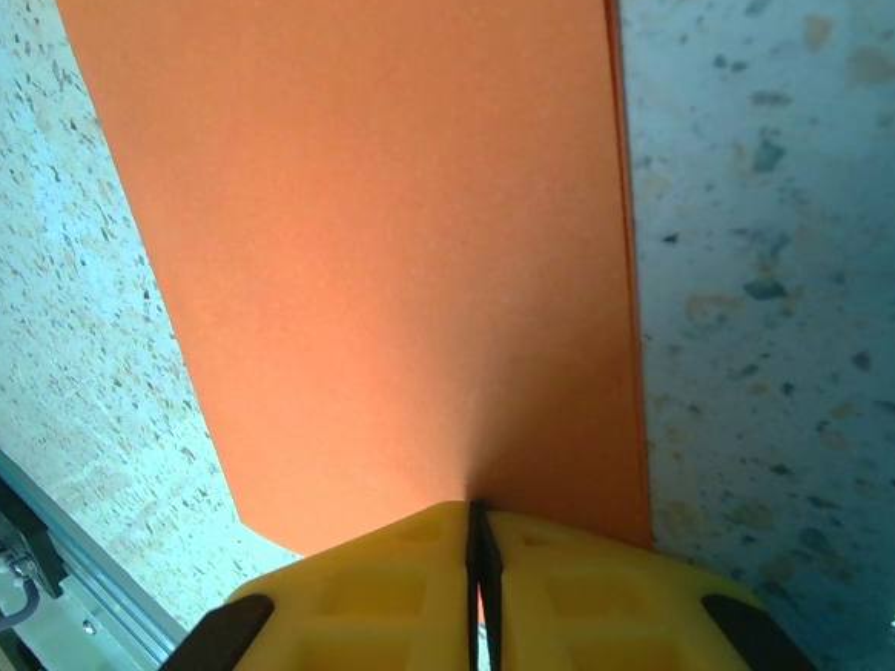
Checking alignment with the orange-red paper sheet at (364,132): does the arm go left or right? Easy: left.
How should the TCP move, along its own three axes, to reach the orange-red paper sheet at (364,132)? Move 0.015 m to the left, 0.059 m up and 0.005 m forward.
